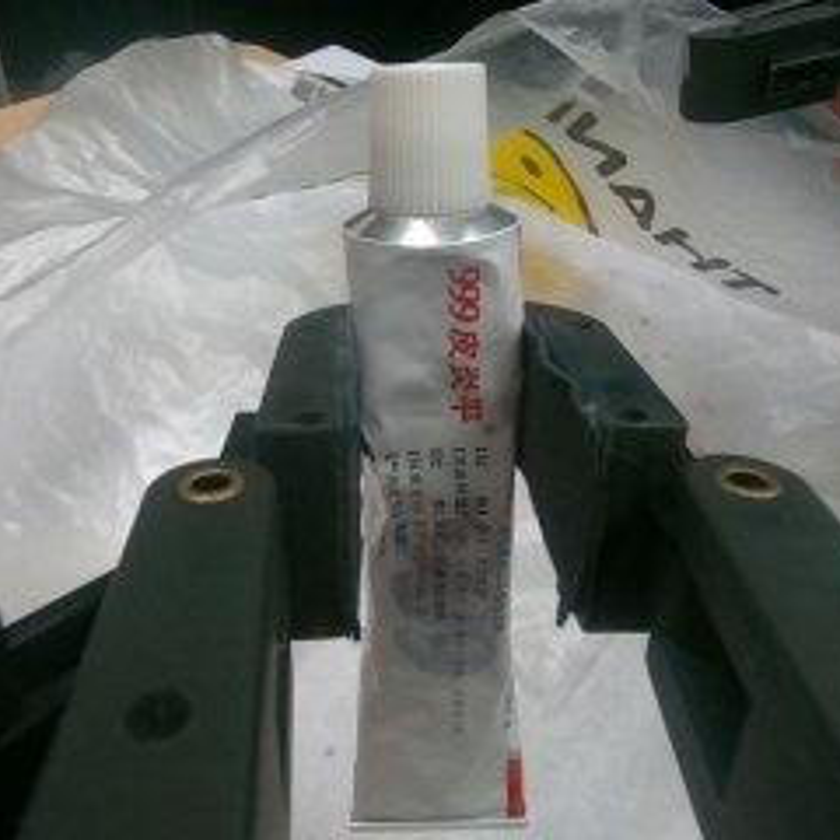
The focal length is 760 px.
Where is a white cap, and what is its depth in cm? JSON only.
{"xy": [432, 166], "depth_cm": 8.5}
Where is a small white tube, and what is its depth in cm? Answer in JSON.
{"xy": [432, 239], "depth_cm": 8.5}
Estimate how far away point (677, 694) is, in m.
0.074
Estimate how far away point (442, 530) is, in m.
0.102
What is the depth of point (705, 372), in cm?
34.0
